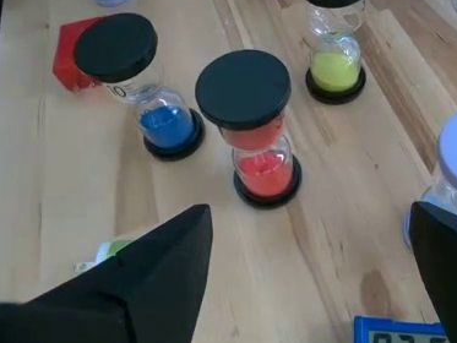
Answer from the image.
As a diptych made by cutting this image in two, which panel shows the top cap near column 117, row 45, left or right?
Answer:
Left.
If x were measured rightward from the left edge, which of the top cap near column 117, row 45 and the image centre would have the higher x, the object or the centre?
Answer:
The centre.
